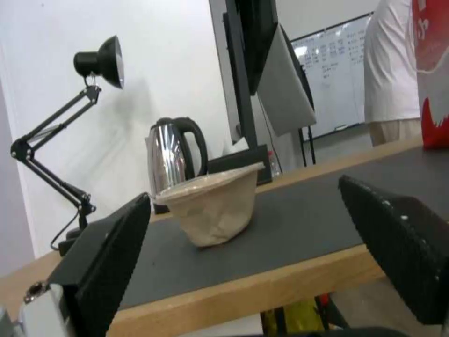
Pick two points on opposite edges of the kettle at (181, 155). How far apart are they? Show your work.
Actual size ≈ 19.9 cm
Opposite edges: (148, 158), (206, 153)
Apparent size = √((206 - 148)² + (158 - 153)²) = 58 px
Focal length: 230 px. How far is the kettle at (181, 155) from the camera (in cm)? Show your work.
Depth = focal length × actual size / apparent size = 230 × 19.9 / 58 = 78.9 cm
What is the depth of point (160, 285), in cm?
27.0
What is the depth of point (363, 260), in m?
0.235
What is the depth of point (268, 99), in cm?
200.4
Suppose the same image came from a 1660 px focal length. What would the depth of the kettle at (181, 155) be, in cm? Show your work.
Depth = focal length × actual size / apparent size = 1660 × 19.9 / 58 = 569.6 cm
